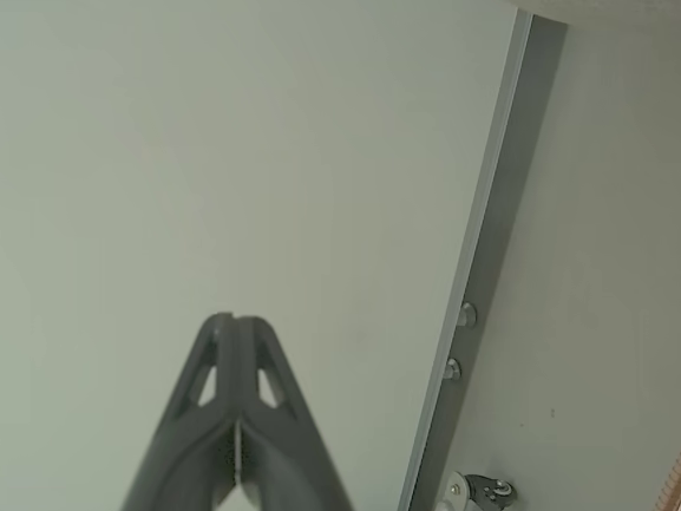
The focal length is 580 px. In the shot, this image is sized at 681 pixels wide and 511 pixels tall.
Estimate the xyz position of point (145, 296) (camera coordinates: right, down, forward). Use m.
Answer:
(-0.253, 0.052, 0.736)

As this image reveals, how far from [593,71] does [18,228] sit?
2.161 ft

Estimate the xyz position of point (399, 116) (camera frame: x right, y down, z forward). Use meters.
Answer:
(0.065, -0.160, 0.735)

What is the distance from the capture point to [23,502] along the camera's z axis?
79.5 centimetres

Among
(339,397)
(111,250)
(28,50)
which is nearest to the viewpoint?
(28,50)

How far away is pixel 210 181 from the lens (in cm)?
70.3

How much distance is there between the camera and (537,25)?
2.405 feet

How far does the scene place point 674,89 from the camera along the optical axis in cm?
59.9

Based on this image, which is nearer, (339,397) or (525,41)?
(525,41)

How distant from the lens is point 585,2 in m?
0.310

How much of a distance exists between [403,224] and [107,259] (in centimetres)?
38.1

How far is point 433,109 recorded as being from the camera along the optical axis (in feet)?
2.436

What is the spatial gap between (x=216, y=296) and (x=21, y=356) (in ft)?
0.905

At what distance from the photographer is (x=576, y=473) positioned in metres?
0.705

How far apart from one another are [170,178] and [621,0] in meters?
0.514

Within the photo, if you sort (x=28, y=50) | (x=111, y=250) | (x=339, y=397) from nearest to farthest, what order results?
1. (x=28, y=50)
2. (x=111, y=250)
3. (x=339, y=397)

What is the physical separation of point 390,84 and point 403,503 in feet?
2.318

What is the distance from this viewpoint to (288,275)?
2.567 feet

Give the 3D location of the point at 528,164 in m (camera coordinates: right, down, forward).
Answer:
(0.227, -0.109, 0.806)

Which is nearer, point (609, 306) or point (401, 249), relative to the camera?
point (609, 306)

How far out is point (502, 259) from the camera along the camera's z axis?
85.8 cm

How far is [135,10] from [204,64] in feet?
0.293
